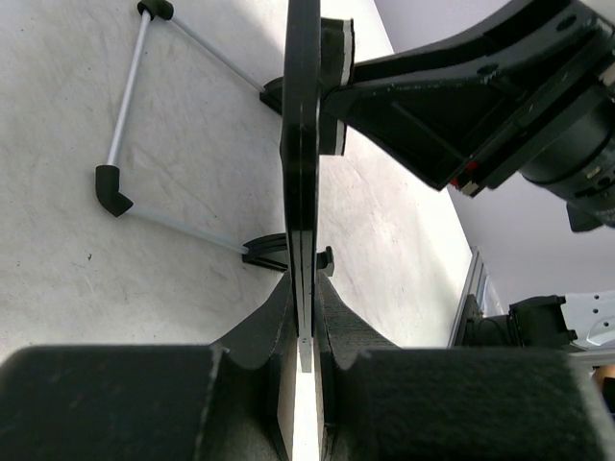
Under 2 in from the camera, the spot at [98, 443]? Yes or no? Yes
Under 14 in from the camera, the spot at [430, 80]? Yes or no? Yes
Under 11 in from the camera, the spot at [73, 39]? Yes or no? Yes
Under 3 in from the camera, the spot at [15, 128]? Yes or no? No
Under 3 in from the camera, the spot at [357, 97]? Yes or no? No
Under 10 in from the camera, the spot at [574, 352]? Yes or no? No
